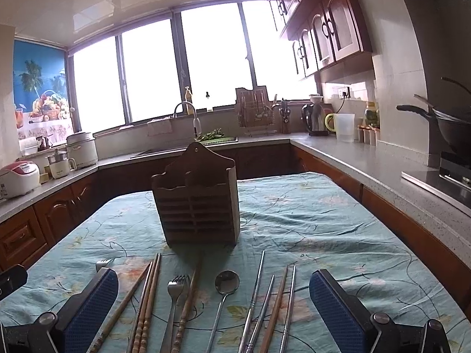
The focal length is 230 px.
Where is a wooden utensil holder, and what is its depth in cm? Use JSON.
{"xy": [197, 201], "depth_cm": 39.3}
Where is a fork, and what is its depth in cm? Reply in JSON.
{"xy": [173, 306], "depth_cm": 27.3}
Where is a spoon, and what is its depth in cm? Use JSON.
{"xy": [217, 317], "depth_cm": 25.1}
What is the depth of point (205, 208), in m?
0.395
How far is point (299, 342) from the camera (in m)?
0.195
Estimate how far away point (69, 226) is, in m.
1.224
